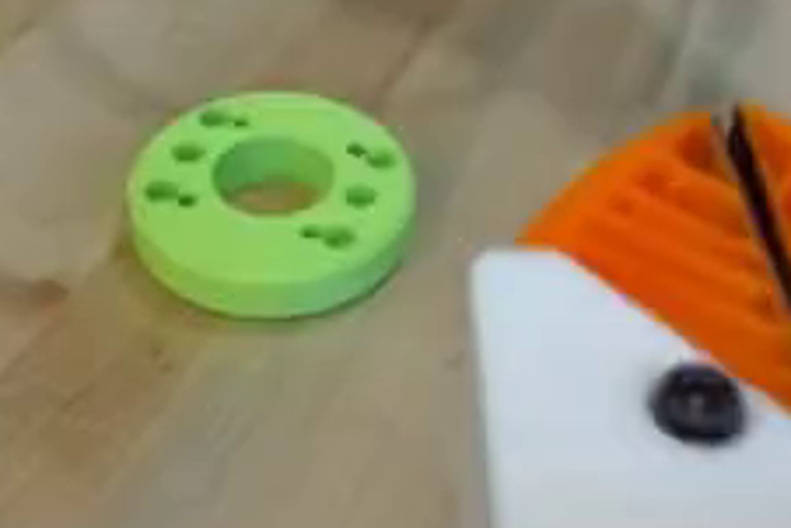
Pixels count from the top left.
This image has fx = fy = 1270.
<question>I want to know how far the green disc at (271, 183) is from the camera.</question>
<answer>Close to 413 mm.</answer>
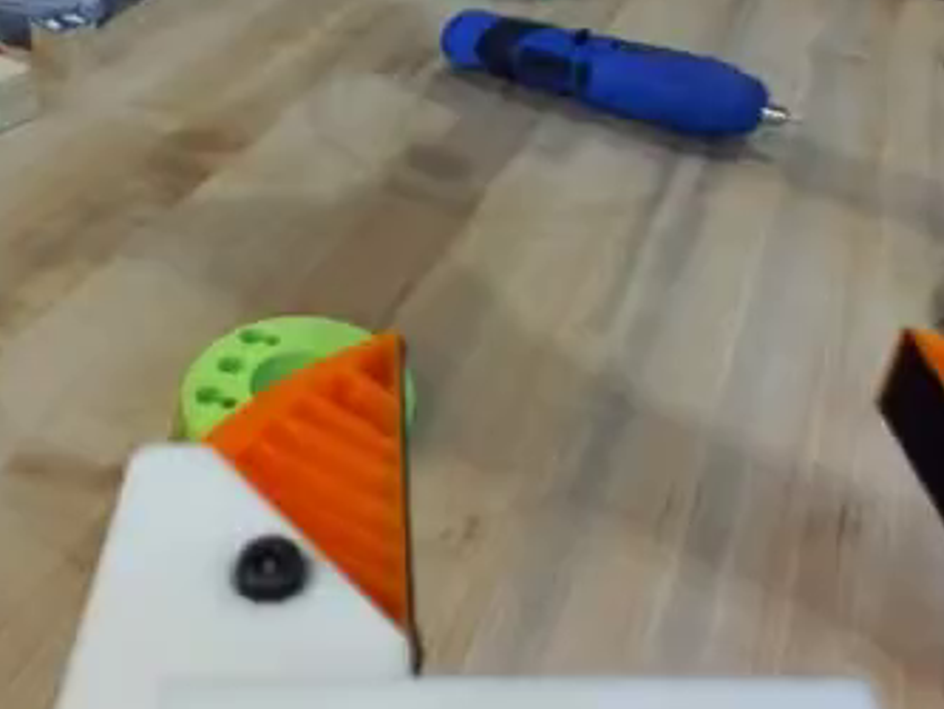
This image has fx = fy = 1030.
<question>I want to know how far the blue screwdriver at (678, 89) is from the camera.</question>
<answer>Close to 603 mm.</answer>
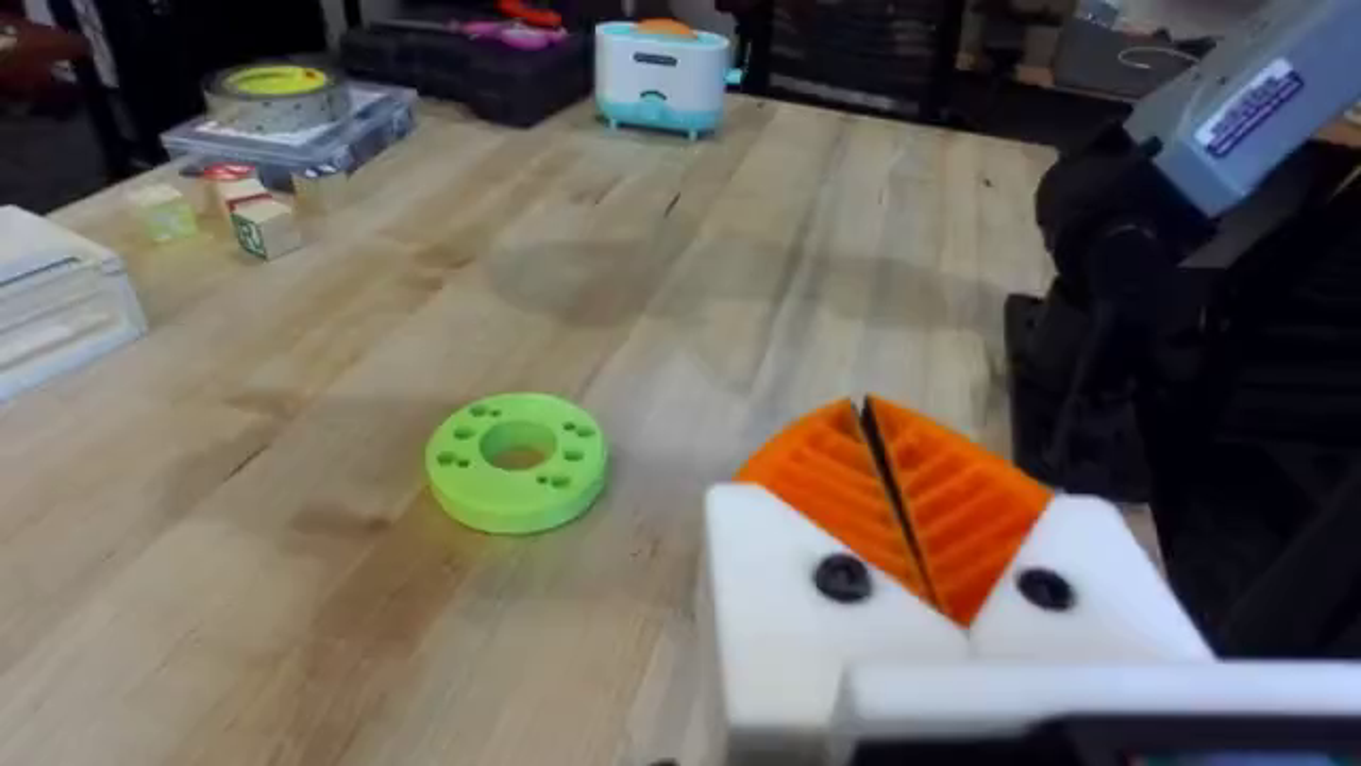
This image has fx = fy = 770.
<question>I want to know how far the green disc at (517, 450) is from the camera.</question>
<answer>Close to 397 mm.</answer>
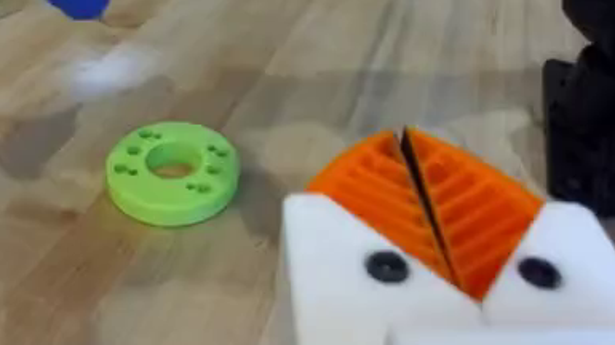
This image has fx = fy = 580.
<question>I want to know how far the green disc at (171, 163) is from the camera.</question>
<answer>Close to 405 mm.</answer>
